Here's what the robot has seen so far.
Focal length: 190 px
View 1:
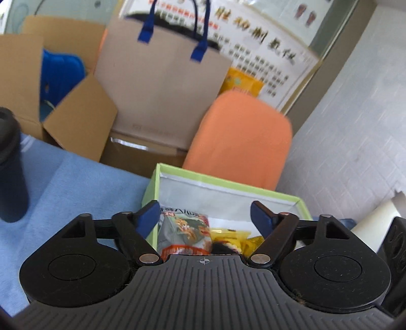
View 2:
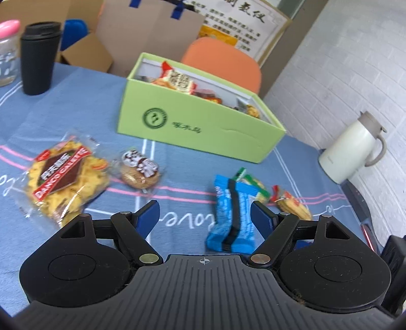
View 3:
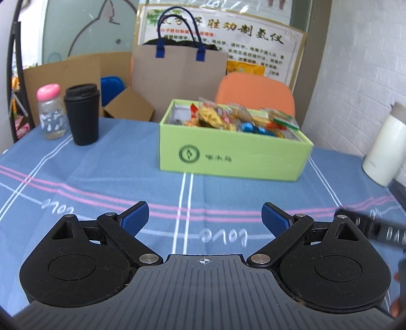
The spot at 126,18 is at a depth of 80.9 cm.
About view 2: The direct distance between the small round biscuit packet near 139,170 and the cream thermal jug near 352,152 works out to 60.6 cm.
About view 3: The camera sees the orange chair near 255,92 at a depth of 72.7 cm.
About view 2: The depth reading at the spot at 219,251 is 20.2 cm.
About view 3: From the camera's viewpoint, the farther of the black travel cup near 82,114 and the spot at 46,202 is the black travel cup near 82,114.
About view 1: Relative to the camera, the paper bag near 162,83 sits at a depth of 55.7 cm.
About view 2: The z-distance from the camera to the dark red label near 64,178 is 14.5 cm.
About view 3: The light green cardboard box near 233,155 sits 32.5 cm from the camera.
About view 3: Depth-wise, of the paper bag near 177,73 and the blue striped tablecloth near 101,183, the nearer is the blue striped tablecloth.
